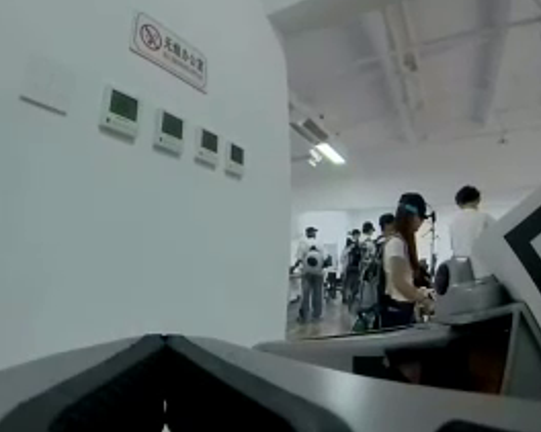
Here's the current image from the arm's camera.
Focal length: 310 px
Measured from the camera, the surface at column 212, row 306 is 778 mm away.
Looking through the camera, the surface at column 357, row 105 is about 4781 mm away.
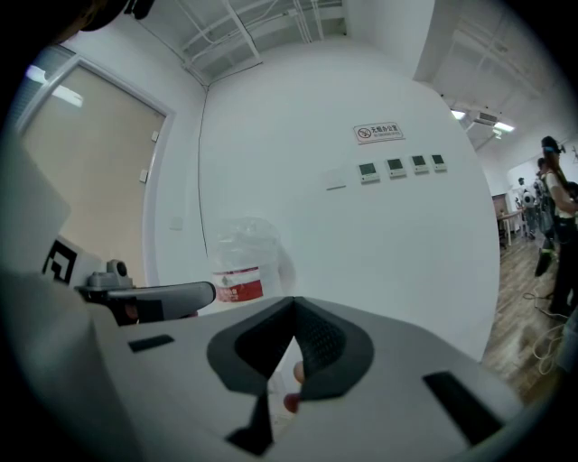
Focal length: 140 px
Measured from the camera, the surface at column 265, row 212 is 650 mm away.
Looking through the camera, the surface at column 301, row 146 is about 622 mm away.
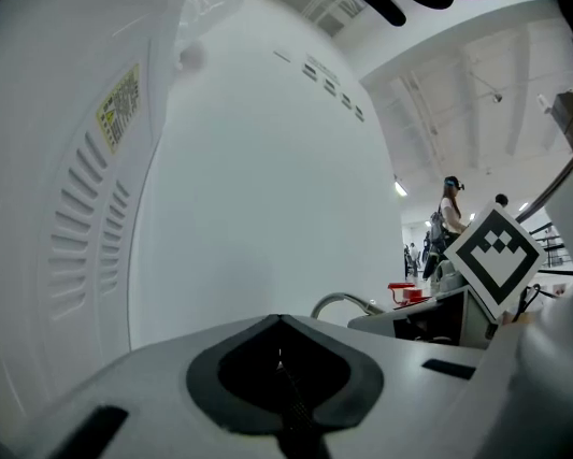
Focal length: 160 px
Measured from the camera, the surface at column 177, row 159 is 252 mm away.
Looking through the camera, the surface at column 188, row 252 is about 245 mm away.
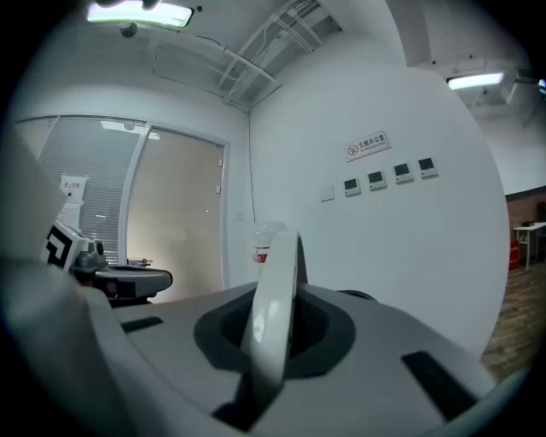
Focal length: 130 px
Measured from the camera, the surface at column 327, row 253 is 727 mm away.
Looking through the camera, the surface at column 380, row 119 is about 493 mm away.
